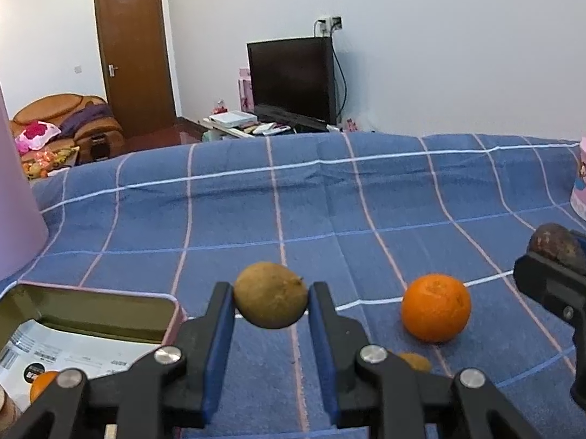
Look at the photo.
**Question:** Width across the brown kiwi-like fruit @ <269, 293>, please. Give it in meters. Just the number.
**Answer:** 0.027

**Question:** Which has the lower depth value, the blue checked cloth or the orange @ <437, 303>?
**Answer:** orange

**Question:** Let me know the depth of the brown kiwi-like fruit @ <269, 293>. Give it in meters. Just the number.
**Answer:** 0.110

